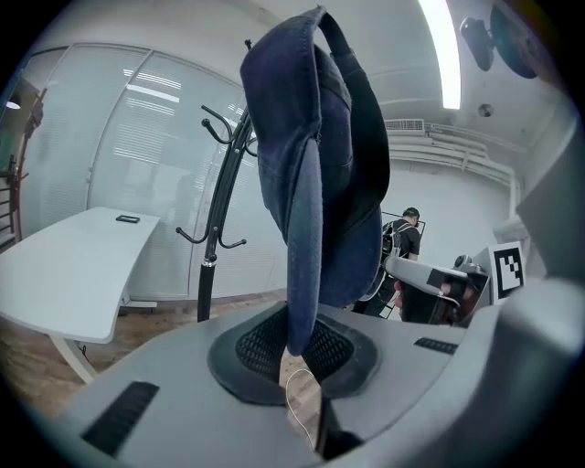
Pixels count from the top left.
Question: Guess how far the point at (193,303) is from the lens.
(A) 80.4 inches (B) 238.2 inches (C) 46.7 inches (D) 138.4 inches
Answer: C

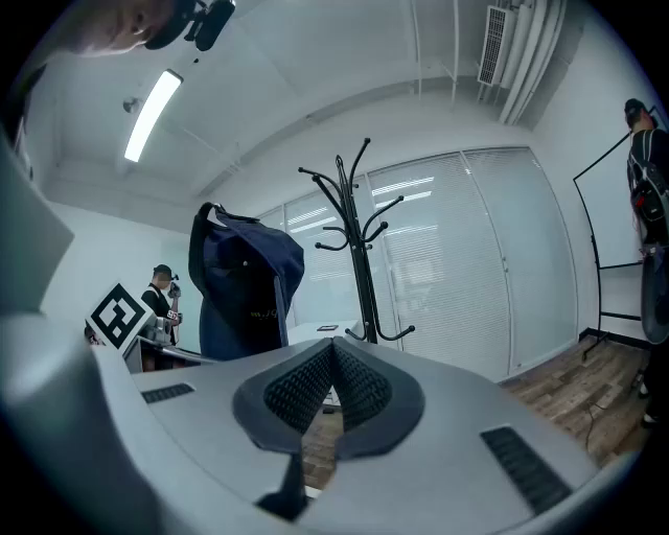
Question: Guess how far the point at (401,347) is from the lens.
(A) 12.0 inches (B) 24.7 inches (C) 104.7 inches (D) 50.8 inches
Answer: D

